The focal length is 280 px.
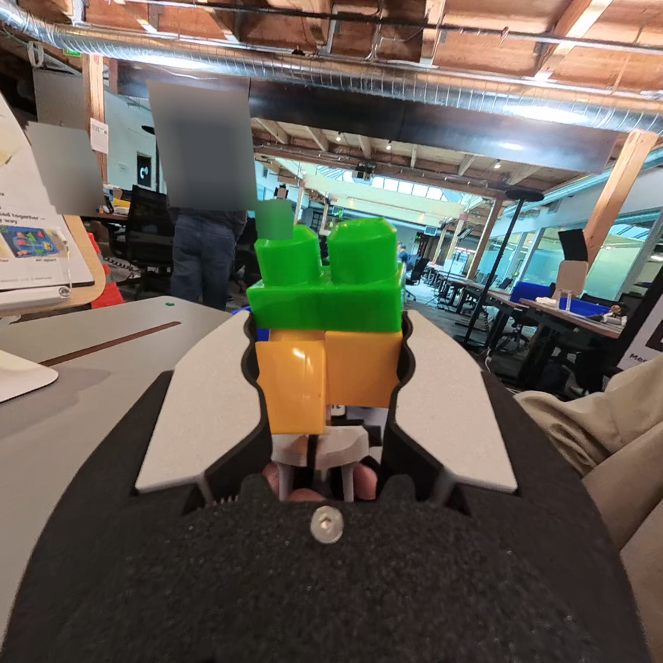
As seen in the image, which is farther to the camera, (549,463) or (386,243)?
(386,243)

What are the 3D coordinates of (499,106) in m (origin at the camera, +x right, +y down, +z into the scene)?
(1.827, -2.437, 3.018)

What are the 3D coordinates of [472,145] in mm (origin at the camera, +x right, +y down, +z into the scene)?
(1865, -2469, 3687)

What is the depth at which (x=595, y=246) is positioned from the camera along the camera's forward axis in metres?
3.364

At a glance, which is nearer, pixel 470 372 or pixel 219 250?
pixel 470 372

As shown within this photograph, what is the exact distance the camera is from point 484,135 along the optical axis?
3.542 meters

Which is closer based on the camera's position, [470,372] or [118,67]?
[470,372]

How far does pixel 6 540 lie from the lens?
8.18 inches

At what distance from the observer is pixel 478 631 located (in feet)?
0.126

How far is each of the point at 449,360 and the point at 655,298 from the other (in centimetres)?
84.5

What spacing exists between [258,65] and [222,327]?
4.652m

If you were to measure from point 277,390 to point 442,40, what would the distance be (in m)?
4.457

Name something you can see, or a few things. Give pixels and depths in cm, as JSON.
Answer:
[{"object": "green two-stud top block", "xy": [326, 287], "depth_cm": 10.6}, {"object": "grey table", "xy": [82, 362], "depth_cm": 43.1}]

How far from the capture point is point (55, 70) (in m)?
4.993

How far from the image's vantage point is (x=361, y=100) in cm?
361.3

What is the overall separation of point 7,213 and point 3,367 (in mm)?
208

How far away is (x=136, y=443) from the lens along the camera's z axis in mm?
67

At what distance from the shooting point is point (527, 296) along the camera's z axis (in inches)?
113.32
